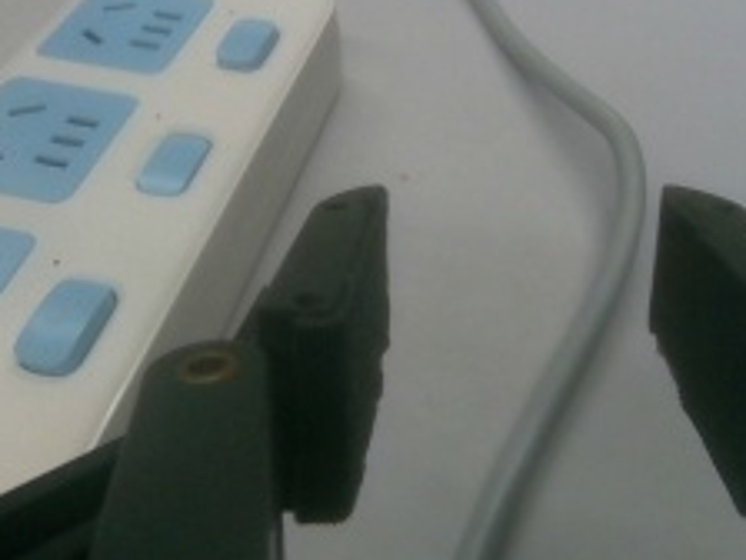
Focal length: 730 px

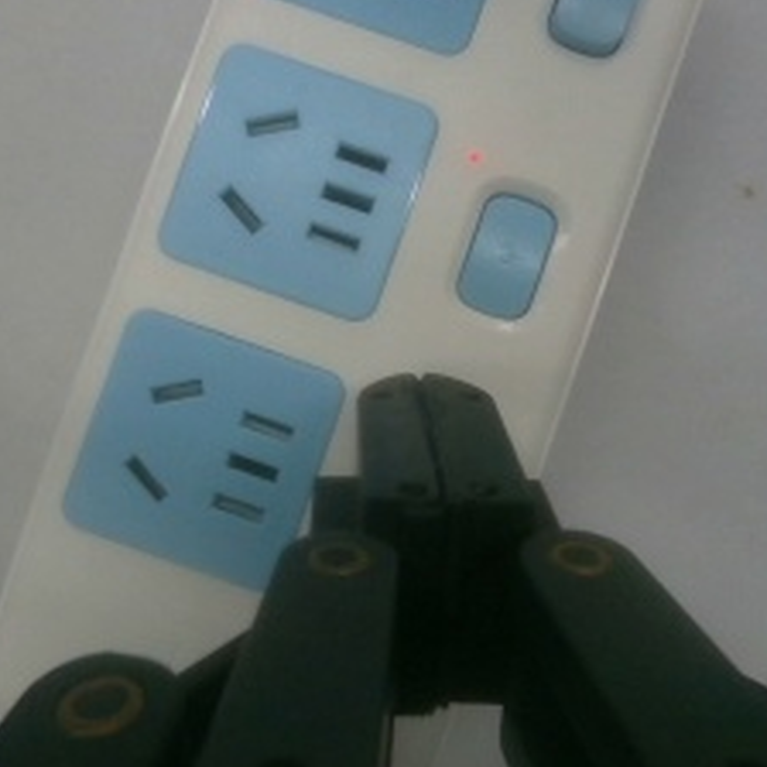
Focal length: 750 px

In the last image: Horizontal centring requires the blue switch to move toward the left.
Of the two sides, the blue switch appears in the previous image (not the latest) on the left.
